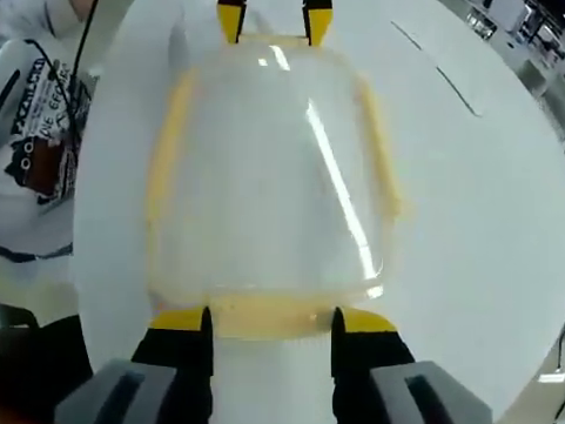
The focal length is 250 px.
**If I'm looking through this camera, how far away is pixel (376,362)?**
6.7 cm

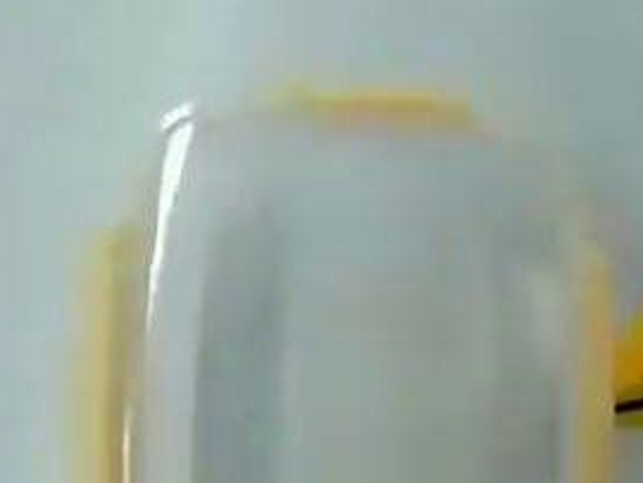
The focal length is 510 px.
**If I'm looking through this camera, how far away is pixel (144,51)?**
24.3 cm

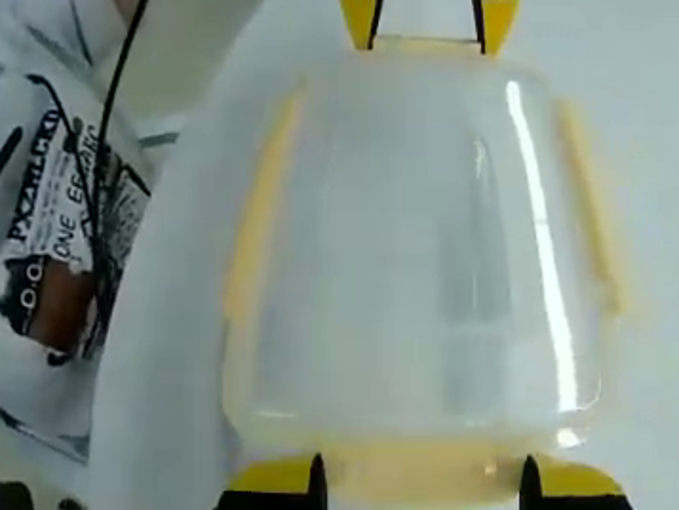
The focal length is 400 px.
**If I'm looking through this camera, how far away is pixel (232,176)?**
30.0 cm

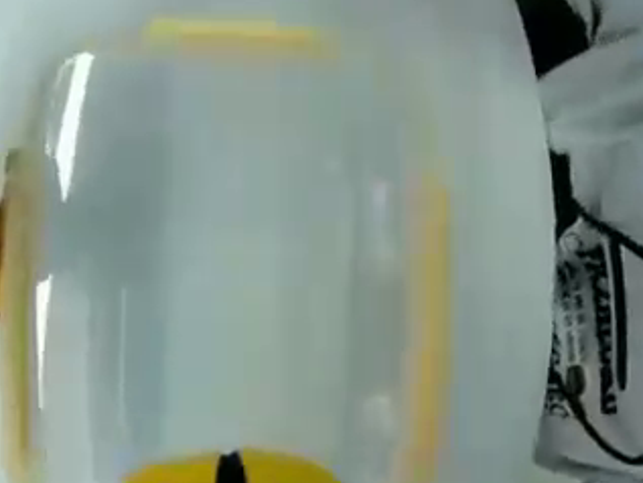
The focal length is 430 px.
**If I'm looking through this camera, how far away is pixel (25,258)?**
17.1 cm

